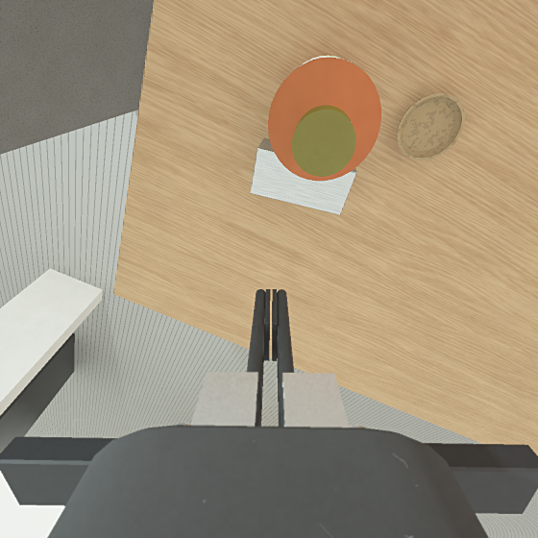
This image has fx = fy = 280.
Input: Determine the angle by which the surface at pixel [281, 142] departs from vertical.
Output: 36°.
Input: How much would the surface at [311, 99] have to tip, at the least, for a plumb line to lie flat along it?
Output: 36°.
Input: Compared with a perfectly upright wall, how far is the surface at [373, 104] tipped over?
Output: 36°.
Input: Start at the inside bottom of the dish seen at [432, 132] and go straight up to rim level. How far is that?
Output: 0.006m.
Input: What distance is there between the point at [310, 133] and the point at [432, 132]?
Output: 0.172m.
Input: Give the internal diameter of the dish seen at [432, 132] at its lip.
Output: 0.047m.
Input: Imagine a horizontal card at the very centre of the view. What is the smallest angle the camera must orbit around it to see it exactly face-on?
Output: 38°.
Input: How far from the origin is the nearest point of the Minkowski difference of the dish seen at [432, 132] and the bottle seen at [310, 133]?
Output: 0.034m.
